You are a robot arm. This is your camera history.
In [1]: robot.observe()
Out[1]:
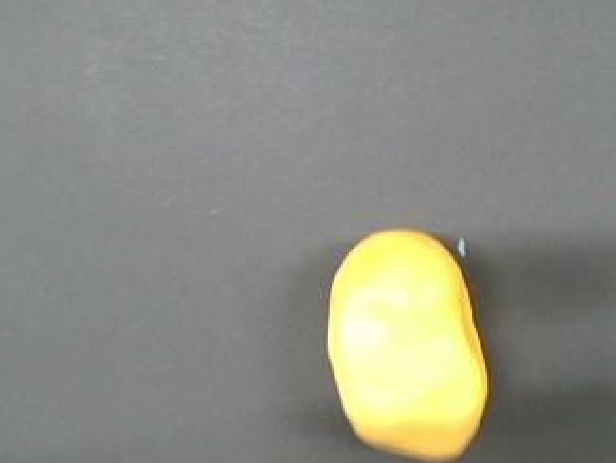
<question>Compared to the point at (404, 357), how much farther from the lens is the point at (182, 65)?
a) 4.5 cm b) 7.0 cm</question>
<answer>a</answer>
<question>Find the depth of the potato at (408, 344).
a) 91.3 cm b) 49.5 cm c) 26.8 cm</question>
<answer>c</answer>
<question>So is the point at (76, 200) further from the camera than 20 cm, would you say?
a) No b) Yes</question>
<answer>b</answer>
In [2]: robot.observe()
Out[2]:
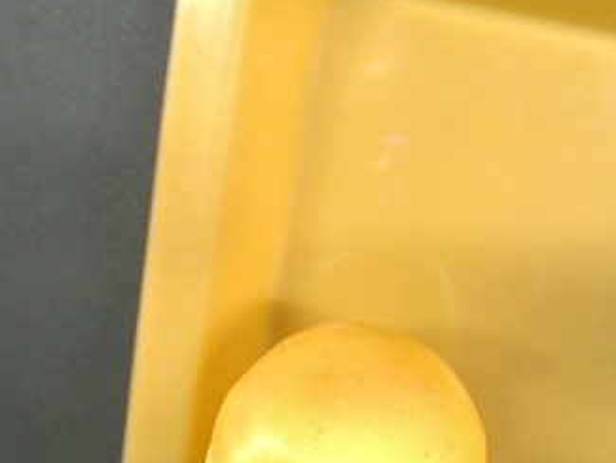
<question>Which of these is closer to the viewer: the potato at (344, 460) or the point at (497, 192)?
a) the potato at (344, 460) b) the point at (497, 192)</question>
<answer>a</answer>
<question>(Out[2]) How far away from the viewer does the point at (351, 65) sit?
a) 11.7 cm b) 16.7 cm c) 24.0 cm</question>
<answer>b</answer>
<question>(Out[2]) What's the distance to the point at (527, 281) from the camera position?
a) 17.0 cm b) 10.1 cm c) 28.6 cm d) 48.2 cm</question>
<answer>a</answer>
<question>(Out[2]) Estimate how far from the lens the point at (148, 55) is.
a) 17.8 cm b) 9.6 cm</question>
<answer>a</answer>
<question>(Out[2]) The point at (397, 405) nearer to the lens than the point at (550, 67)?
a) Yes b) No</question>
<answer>a</answer>
